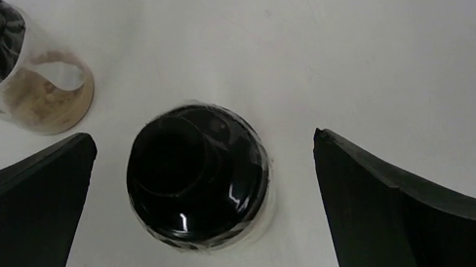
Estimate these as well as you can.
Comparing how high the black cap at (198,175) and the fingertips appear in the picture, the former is lower.
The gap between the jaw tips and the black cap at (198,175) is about 1.3 inches.
